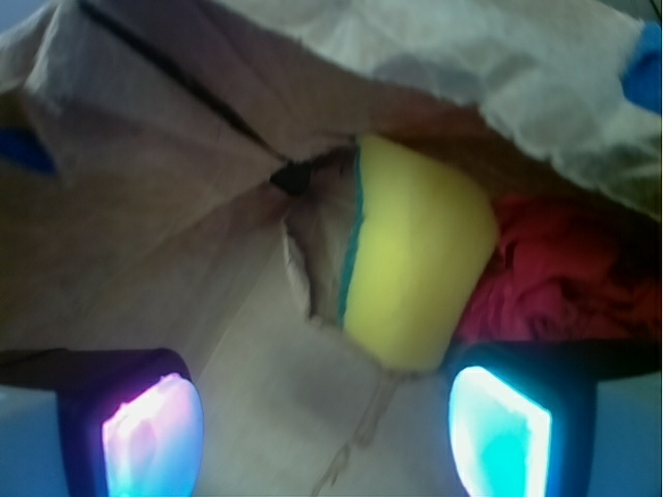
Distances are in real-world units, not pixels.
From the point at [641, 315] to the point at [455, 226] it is 5.4 centimetres.
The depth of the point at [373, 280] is 9.6 centimetres.
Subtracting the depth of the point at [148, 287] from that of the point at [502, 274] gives -3.3 centimetres.
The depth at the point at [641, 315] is 8.0 centimetres.
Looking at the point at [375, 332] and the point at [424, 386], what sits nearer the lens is the point at [375, 332].
